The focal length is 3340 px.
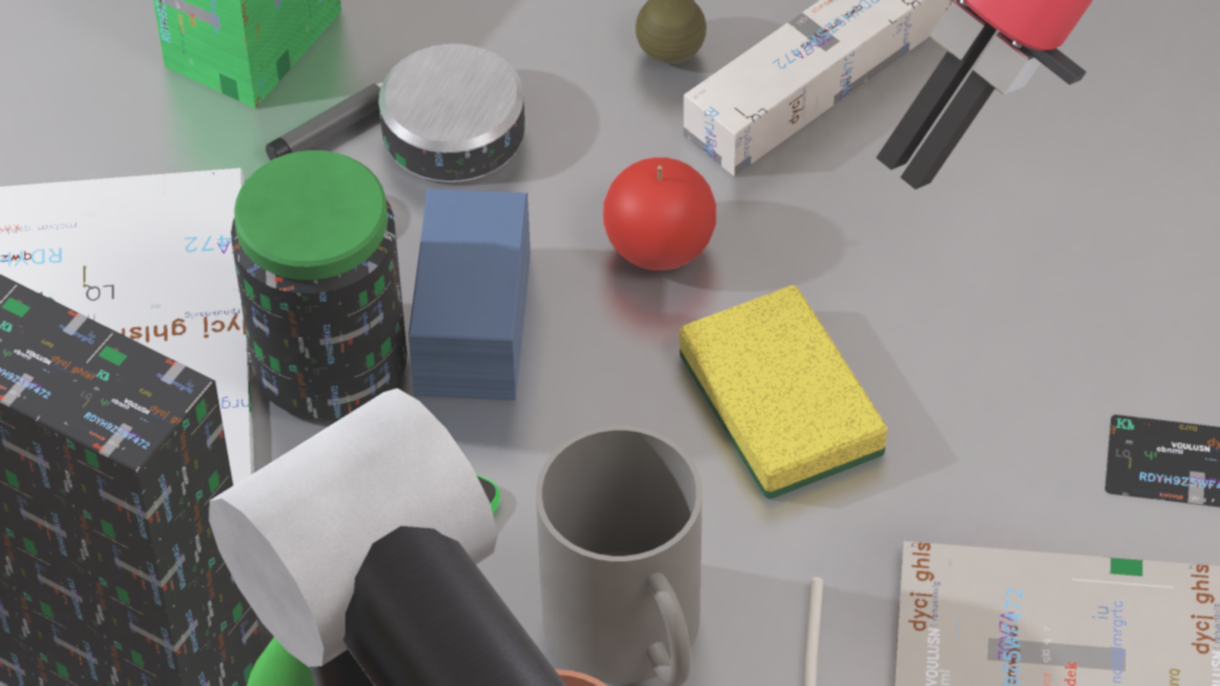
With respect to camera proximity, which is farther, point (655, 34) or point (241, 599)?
point (655, 34)

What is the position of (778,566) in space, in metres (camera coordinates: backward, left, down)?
(-1.788, -0.090, 0.120)

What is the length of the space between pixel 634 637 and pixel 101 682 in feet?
0.888

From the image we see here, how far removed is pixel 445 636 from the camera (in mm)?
1086

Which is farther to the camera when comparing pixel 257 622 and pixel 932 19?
pixel 932 19

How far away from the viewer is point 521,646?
3.580 feet

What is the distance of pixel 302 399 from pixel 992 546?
15.13 inches

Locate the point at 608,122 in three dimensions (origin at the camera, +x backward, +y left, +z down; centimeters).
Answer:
(-198.5, 0.1, -13.1)

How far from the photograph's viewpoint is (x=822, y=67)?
1960 mm

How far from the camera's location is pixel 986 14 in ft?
5.400

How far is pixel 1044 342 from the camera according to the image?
74.00 inches

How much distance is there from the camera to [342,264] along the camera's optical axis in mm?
1751

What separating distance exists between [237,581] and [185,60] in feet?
2.929

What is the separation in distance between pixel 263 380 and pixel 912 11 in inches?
17.92

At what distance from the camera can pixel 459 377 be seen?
1845 millimetres

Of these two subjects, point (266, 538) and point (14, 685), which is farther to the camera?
point (14, 685)

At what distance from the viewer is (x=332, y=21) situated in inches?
80.19
